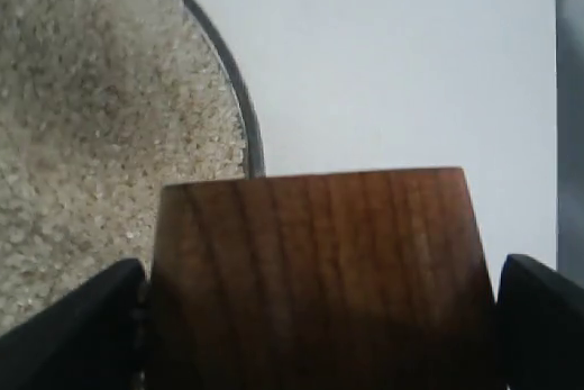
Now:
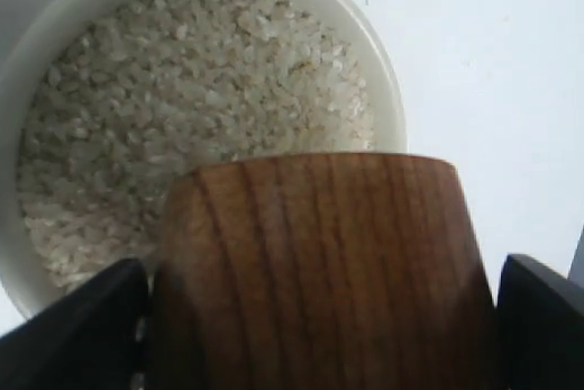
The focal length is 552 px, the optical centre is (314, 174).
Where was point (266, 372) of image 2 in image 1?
moved
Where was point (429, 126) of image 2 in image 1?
out of view
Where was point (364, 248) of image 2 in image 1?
moved
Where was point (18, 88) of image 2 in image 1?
out of view
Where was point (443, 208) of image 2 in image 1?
moved
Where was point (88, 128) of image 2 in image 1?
out of view
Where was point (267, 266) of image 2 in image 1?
moved
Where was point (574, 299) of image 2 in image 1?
on the gripper
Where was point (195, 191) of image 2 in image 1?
moved
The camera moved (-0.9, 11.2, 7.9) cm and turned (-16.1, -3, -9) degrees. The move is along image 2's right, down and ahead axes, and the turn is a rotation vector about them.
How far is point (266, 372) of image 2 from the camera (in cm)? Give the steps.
Same point in image 1: it moved, so can't triangulate
Estimated depth ≈ 8.0 cm
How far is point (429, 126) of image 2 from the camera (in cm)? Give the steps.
Same point in image 1: out of view, so can't triangulate
Estimated depth ≈ 26.9 cm
